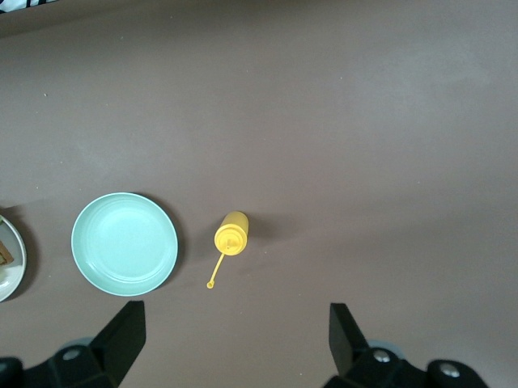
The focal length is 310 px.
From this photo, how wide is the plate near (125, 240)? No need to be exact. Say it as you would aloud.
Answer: twenty centimetres
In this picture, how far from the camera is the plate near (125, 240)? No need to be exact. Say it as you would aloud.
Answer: sixty centimetres
